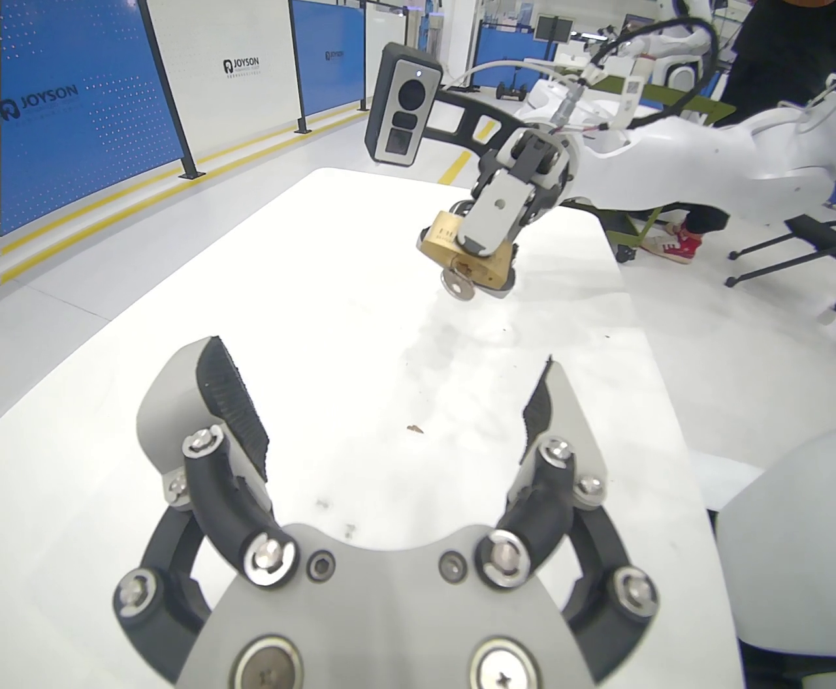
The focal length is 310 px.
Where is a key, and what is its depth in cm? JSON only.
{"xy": [457, 287], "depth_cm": 15.3}
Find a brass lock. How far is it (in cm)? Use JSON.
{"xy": [485, 273], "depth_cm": 15.1}
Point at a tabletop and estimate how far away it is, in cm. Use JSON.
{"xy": [326, 339], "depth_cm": 33.0}
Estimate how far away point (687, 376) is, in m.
1.211
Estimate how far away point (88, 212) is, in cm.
165.9
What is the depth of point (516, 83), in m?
4.557
